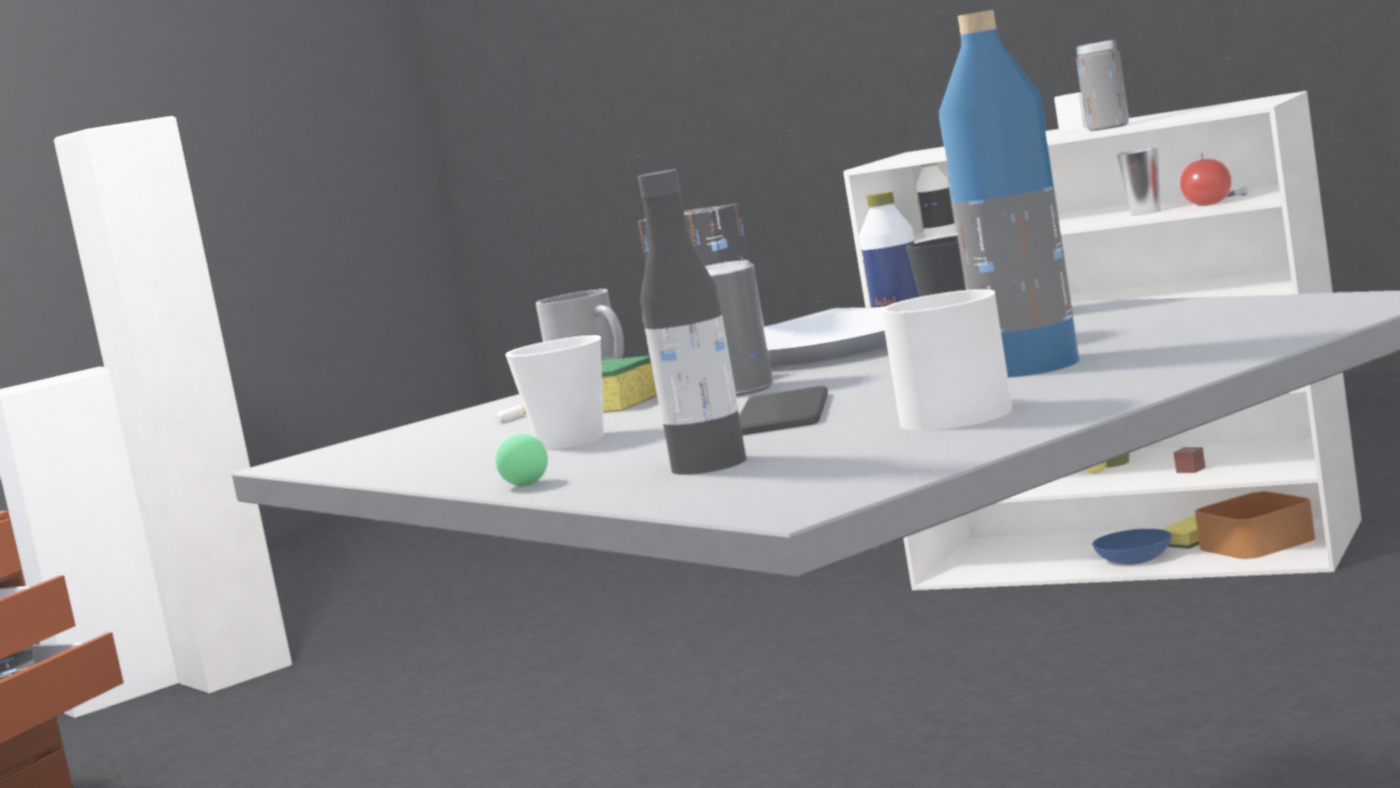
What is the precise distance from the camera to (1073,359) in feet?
5.576

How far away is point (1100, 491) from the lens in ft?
11.013

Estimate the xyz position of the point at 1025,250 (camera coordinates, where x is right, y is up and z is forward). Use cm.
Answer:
(27.7, 12.2, 166.9)

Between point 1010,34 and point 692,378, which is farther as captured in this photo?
point 1010,34

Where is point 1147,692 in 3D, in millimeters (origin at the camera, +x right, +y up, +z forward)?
(636, -424, 2789)

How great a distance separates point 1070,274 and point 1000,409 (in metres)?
2.157

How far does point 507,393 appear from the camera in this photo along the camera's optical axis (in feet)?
19.318

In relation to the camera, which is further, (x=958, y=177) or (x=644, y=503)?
(x=958, y=177)

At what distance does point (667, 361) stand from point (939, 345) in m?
0.208

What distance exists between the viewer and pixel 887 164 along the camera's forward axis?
3.414 m

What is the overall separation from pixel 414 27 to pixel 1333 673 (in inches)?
148.71

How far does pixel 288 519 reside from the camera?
507.1cm

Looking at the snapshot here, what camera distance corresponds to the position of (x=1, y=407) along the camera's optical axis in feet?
11.789

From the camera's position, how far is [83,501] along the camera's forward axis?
3.680 metres

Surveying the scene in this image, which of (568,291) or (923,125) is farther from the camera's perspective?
(568,291)

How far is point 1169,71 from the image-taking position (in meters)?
4.835

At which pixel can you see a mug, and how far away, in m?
(947, 360), 1.503 m

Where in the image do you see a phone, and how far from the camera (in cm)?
[783, 410], 168.0 cm

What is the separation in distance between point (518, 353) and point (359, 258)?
3.757m
